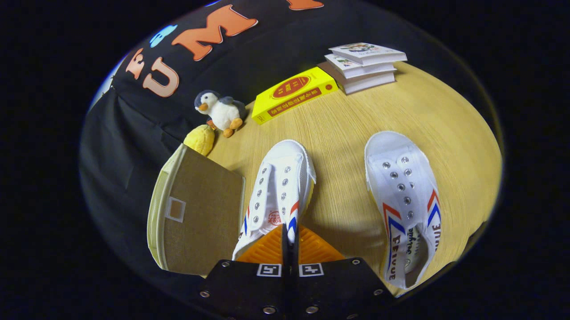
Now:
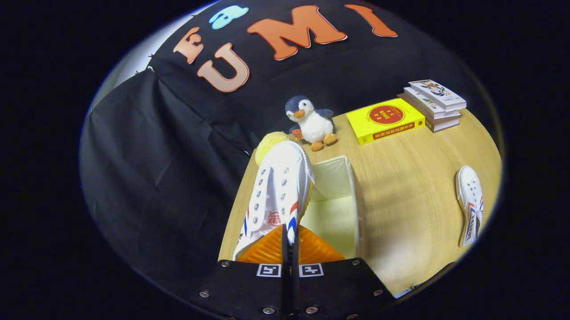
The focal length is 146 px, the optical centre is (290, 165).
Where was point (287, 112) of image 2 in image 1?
[195, 107]
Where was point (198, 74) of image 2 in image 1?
[144, 86]
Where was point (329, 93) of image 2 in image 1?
[247, 78]
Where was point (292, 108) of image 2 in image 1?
[197, 103]
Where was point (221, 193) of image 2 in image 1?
hidden
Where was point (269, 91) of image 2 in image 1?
[197, 88]
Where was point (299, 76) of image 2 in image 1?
[216, 69]
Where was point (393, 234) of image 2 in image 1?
hidden
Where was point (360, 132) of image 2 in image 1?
[256, 111]
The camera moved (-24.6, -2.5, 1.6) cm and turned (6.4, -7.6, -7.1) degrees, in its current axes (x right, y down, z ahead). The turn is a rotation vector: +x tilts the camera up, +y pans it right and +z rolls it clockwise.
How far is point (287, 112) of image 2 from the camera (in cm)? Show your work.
In image 1: (195, 107)
Lens distortion: too large to triangulate
Depth by eye ≈ 45.9 cm
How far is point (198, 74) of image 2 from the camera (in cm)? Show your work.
In image 1: (144, 86)
Lens distortion: too large to triangulate
Depth by eye ≈ 54.2 cm
